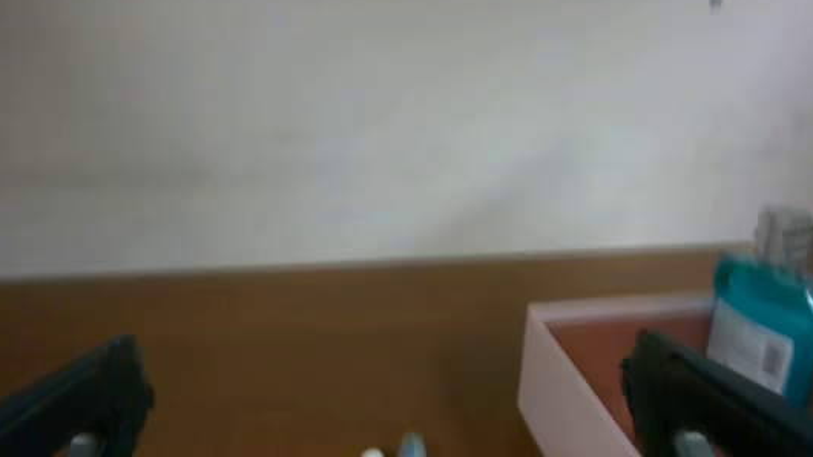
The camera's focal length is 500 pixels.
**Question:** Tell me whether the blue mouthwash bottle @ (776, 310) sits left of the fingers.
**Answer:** no

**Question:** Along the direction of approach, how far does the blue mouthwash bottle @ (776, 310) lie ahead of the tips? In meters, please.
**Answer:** 0.190

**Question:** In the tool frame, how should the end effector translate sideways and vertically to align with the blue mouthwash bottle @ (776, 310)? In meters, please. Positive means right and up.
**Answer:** (0.260, -0.151)

